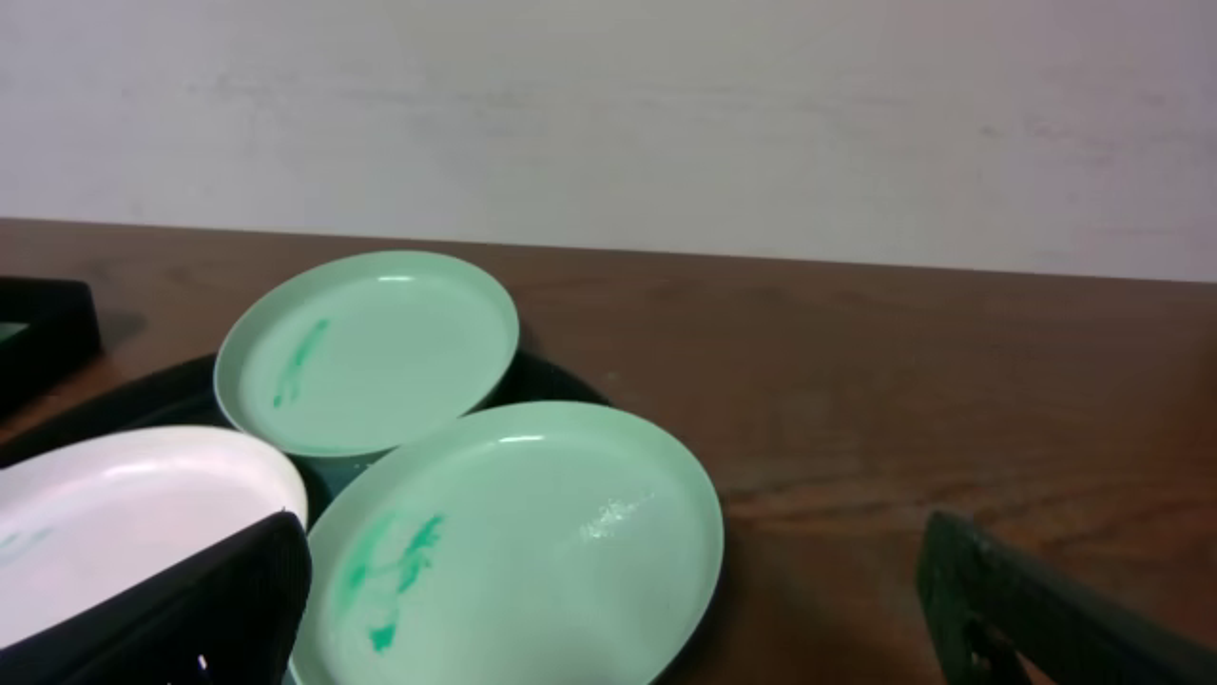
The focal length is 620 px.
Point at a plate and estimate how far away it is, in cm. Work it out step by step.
Position in the image: (369, 351)
Edge pixels: (220, 406), (510, 301)
Apparent size = √((510 − 220)² + (406 − 301)²) = 308 px
Actual size ≈ 18.4 cm
Depth = focal length × actual size / apparent size = 620 × 18.4 / 308 = 37.0 cm
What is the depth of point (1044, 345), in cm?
47.0
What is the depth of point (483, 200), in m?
0.606
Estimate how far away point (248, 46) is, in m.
0.551
